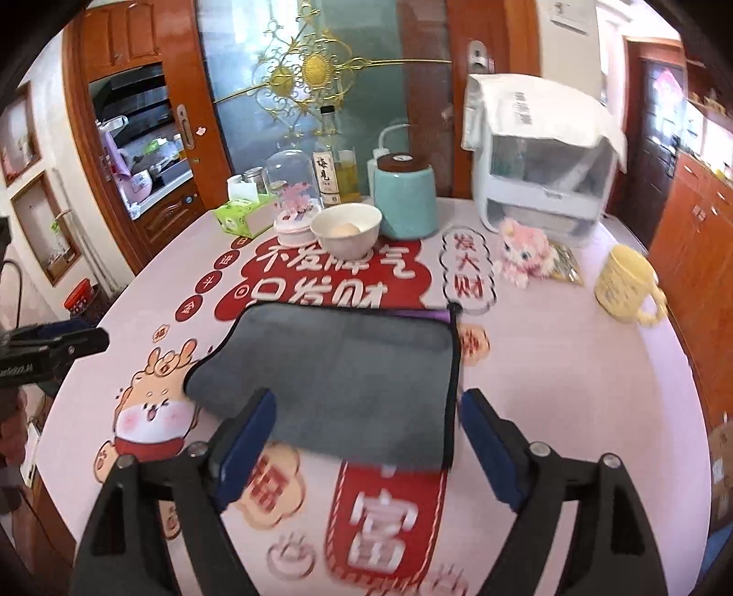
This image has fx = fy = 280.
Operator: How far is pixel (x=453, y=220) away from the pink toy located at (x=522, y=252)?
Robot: 20.3 centimeters
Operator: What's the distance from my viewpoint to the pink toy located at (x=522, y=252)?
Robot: 33.9 centimeters
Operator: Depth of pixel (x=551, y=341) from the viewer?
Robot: 29.5 centimeters
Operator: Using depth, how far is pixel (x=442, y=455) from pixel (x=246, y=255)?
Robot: 47.9 centimeters
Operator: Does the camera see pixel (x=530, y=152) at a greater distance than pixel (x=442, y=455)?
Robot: yes
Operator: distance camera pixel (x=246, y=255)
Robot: 49.9 centimeters
